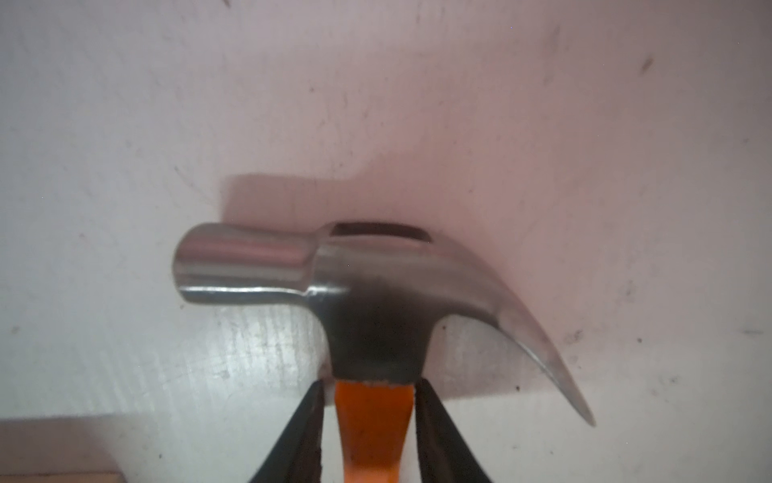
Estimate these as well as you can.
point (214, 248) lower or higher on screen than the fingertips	Higher
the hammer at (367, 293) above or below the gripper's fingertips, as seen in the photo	Above
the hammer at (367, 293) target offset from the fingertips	Left by 0.2 centimetres, then up by 4.6 centimetres, then back by 0.6 centimetres
